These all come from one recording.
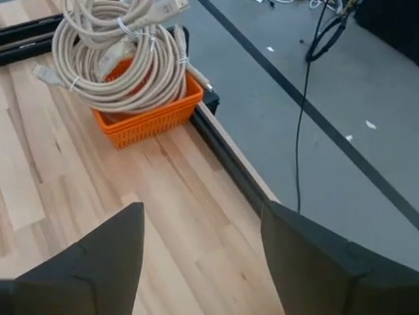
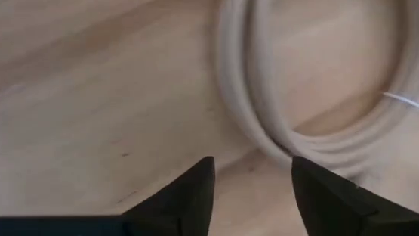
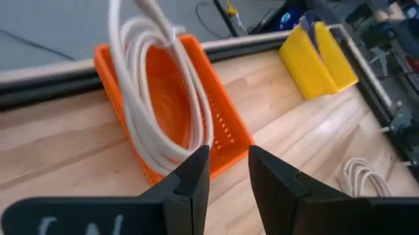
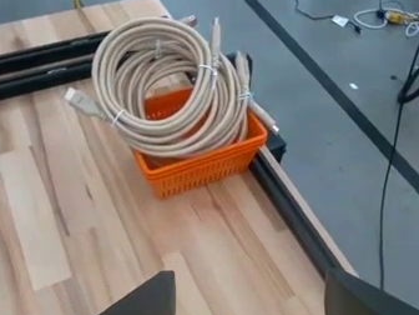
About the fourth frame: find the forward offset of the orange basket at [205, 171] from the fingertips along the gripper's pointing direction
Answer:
375 millimeters
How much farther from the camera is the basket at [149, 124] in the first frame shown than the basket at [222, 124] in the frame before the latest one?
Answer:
197 millimeters
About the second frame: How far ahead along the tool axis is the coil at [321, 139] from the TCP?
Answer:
33 millimeters
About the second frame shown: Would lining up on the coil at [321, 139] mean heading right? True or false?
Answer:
true
